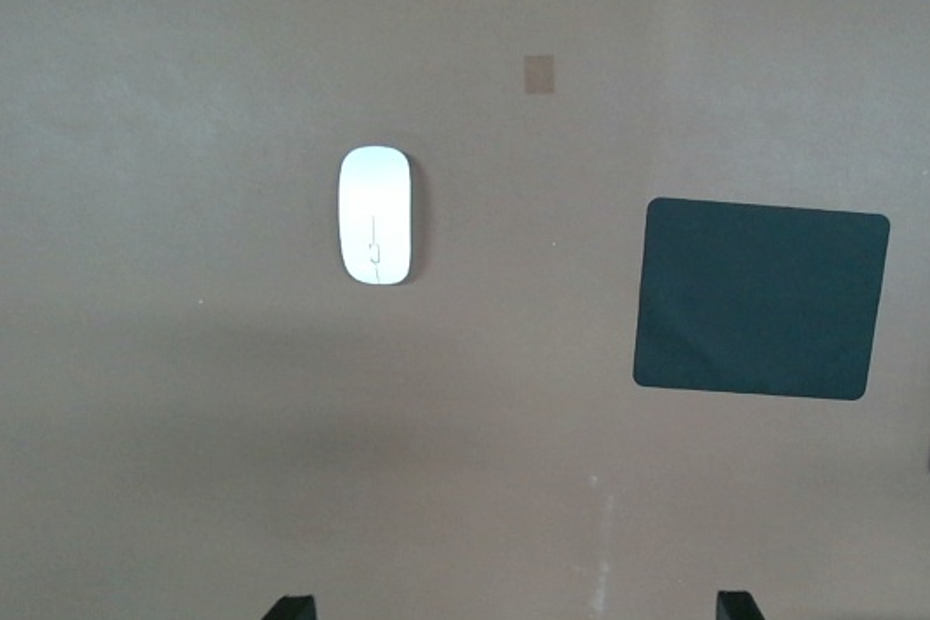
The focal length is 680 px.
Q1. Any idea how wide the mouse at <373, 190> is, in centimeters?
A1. About 6.0 cm.

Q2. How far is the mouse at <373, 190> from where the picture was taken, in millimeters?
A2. About 554 mm.

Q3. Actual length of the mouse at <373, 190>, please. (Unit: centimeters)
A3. About 11.1 cm.

